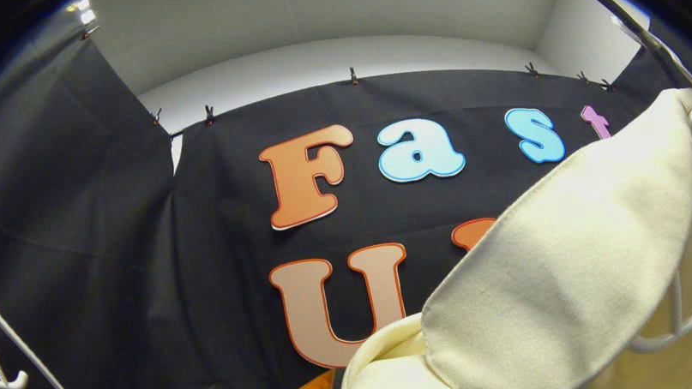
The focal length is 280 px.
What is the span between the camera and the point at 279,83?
131.6 centimetres

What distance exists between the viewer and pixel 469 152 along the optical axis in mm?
694

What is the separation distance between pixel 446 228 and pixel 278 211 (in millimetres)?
429

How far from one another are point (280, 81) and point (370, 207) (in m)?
1.06

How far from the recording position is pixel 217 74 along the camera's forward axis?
141.7 cm

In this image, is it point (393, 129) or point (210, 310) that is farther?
point (393, 129)

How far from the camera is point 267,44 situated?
60.09 inches

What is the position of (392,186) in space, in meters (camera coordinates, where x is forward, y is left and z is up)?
(0.684, -0.116, 0.025)

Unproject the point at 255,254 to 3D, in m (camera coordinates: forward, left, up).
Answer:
(0.681, 0.242, -0.172)

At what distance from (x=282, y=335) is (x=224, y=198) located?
0.49m

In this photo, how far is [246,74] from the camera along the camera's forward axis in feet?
4.54

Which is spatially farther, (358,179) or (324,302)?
(358,179)

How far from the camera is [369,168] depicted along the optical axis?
72.6 centimetres

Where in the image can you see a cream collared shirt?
[559, 272]

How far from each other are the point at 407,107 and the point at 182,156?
2.737ft

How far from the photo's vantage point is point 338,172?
0.73 meters

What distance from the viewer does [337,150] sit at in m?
0.78

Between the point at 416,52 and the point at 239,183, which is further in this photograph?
the point at 416,52
